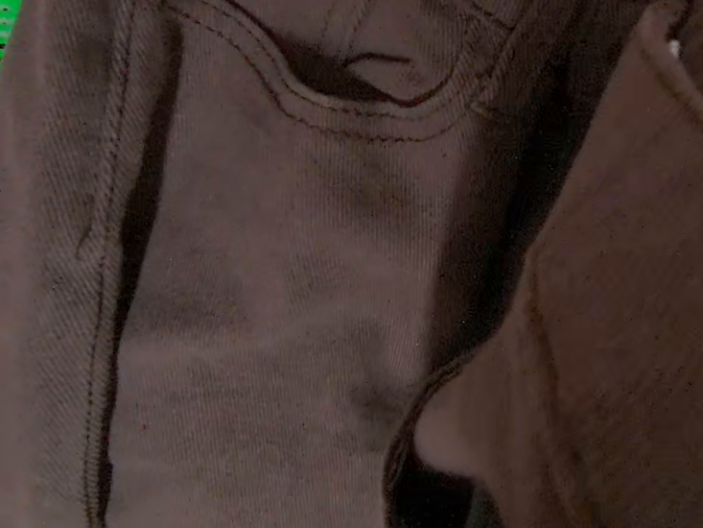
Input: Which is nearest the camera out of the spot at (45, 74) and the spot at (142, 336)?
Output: spot at (45, 74)
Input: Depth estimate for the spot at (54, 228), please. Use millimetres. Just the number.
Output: 204
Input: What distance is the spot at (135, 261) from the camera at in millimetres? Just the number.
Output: 215
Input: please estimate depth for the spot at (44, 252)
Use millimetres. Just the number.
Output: 206
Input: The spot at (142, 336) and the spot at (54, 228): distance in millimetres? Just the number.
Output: 39
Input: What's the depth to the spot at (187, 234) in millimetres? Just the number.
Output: 208
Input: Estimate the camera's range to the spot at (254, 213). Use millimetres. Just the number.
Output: 195
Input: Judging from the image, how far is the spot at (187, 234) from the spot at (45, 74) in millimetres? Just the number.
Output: 53
